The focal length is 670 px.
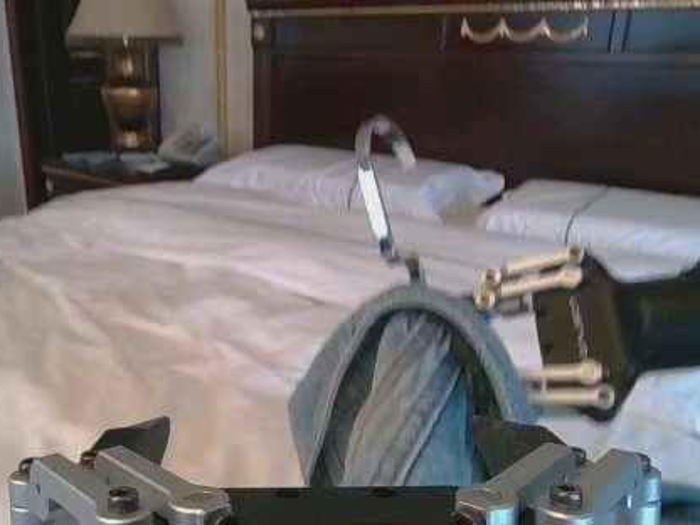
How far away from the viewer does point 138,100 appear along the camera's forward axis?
2478 millimetres

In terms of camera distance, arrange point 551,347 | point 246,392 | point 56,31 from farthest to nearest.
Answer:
point 56,31 > point 246,392 > point 551,347

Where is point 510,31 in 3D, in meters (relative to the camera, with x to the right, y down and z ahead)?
(0.429, -0.622, 1.843)

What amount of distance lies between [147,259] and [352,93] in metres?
1.137

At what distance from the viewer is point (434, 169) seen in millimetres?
1898

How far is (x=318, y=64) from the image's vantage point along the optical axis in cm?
221.7

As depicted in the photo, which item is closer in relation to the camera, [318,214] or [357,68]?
[318,214]

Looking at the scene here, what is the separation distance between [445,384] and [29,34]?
11.920 feet

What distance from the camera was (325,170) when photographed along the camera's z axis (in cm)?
188.8

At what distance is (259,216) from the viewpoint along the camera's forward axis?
136.0cm

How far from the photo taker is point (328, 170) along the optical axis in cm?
188.6

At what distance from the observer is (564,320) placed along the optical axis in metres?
0.356

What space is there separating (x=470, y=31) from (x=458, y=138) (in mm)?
299

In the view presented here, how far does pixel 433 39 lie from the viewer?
1971mm

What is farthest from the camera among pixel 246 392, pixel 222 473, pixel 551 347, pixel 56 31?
pixel 56 31

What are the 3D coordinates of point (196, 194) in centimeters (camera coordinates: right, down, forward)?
(-35.8, -15.9, 152.4)

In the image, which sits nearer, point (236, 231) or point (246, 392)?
point (246, 392)

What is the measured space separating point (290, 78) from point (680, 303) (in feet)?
6.872

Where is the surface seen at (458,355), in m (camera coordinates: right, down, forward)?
(0.045, 0.039, 0.281)

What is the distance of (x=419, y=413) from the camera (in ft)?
0.884

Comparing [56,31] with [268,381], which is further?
[56,31]

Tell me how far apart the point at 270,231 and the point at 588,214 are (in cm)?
68.5

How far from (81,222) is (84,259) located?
0.742 feet
